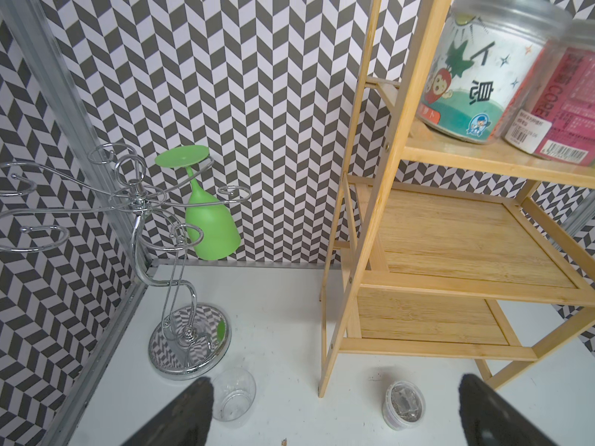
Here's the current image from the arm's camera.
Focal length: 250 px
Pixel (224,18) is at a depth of 42 cm.
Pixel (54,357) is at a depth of 46 cm.
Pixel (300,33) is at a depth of 42 cm.
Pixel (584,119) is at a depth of 18 cm.
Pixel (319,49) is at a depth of 43 cm.
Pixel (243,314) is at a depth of 58 cm.
